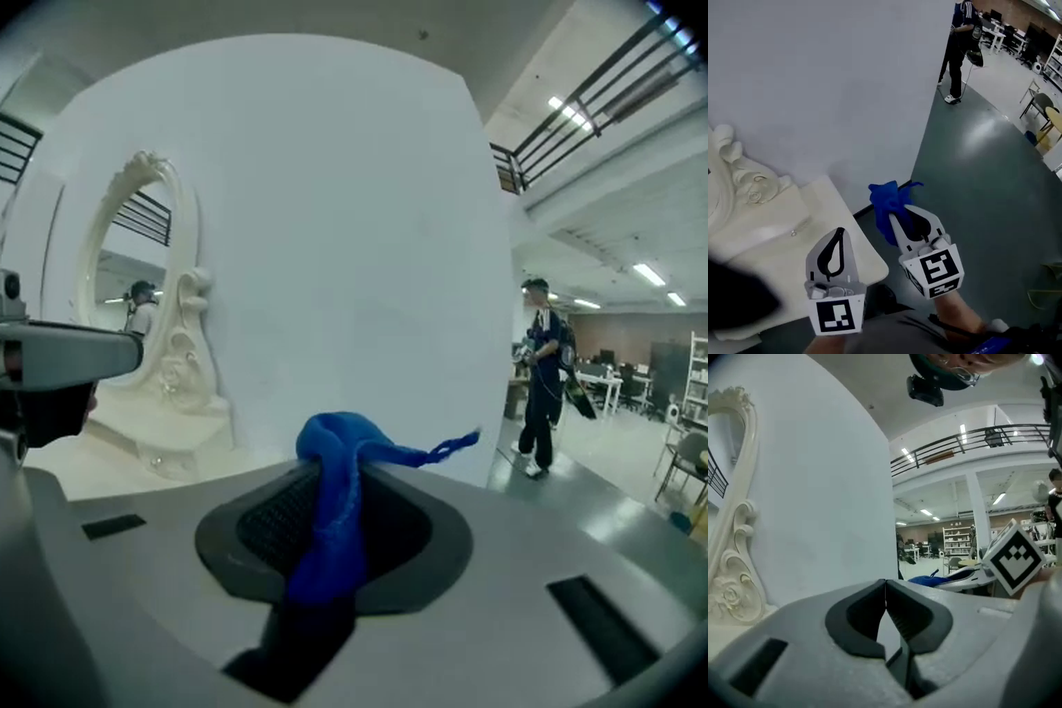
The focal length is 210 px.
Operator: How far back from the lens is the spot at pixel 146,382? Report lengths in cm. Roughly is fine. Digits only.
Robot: 39
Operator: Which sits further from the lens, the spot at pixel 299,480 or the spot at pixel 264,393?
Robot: spot at pixel 264,393
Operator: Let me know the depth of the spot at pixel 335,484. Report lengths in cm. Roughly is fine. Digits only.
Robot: 9
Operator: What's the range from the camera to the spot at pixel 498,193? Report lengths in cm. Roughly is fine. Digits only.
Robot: 40
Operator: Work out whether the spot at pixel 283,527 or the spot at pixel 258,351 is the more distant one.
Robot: spot at pixel 258,351
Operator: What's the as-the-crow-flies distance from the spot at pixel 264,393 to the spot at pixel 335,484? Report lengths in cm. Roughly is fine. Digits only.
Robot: 40
